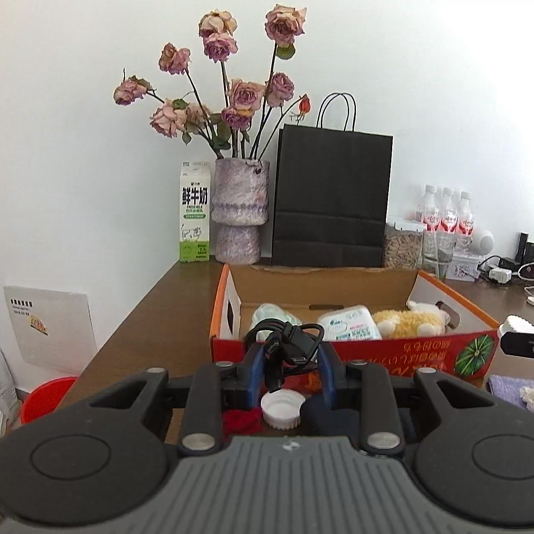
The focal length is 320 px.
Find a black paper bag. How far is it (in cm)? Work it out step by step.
Location: (331, 201)
Opposite edges: (273, 194), (387, 202)
Size in pixels = sqrt((387 - 273)^2 + (202 - 194)^2) = 114 px
True size: about 25.8 cm
Distance from the camera = focal length * true size / size in pixels = 320 * 25.8 / 114 = 72.4 cm
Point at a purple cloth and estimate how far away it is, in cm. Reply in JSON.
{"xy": [508, 388], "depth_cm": 29.5}
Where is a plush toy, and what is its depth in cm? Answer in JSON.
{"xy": [413, 321], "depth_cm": 36.1}
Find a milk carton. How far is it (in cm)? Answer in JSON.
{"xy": [194, 213], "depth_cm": 69.3}
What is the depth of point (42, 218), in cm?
75.0
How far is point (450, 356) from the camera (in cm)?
30.5
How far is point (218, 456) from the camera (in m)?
0.054
